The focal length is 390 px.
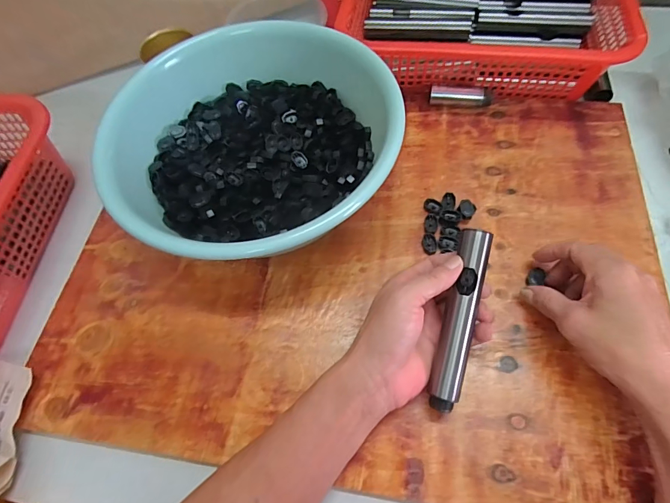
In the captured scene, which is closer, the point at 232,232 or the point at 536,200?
the point at 232,232

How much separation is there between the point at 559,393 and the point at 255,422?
262 millimetres

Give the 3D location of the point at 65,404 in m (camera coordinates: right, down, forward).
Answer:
(-0.242, 0.137, 0.347)

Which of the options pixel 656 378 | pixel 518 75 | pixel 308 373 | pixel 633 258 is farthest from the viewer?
pixel 518 75

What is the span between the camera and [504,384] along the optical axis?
33.9 cm

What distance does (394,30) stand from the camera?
0.52 metres

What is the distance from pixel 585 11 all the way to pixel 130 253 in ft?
2.03

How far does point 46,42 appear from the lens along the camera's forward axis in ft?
1.81

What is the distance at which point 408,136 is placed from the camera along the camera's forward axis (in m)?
0.48

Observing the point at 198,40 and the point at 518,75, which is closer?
the point at 198,40

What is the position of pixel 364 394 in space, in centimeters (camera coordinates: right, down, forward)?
(2.2, 10.6, 28.7)

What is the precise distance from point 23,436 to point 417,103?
1.787 feet

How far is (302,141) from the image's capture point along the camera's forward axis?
0.43 metres

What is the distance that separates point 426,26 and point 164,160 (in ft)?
1.24

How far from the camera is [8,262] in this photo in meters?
0.39

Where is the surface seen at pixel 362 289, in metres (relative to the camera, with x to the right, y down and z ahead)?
(0.027, 0.038, 0.388)

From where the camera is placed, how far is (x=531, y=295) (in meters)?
0.35

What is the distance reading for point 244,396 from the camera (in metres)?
0.34

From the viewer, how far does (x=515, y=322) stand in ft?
1.20

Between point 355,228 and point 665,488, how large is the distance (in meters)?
0.32

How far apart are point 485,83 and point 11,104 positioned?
549mm

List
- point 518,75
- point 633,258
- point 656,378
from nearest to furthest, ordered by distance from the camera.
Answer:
point 656,378, point 633,258, point 518,75

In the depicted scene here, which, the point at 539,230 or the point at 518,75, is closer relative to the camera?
the point at 539,230
